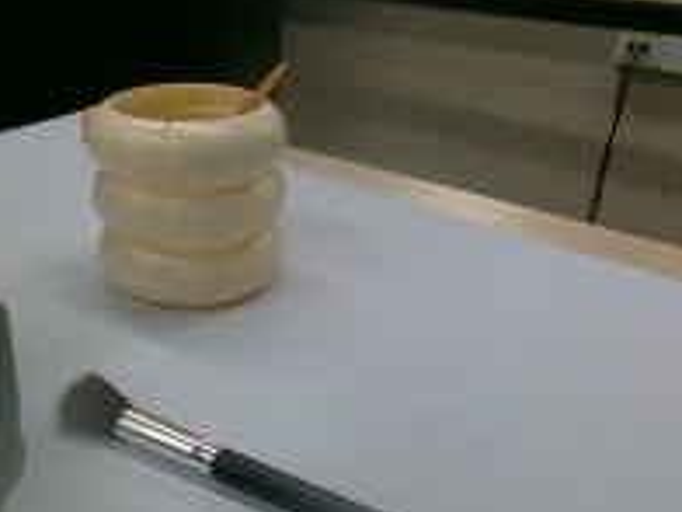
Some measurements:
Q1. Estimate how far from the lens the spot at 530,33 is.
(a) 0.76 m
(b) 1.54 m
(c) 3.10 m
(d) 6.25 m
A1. b

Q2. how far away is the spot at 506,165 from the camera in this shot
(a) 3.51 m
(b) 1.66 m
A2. b

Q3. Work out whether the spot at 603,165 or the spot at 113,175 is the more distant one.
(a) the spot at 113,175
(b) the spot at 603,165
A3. b

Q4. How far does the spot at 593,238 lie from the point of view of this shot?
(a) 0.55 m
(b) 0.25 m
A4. a

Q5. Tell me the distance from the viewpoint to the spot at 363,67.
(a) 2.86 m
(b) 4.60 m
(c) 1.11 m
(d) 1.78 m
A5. d

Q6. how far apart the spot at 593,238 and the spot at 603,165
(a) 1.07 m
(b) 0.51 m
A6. a

